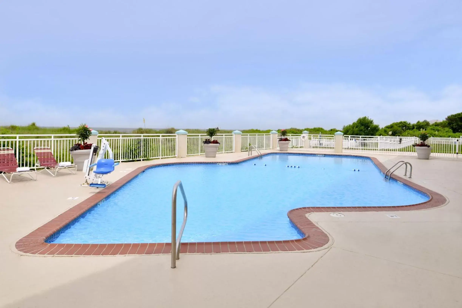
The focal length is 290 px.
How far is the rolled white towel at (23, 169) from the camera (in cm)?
724.6
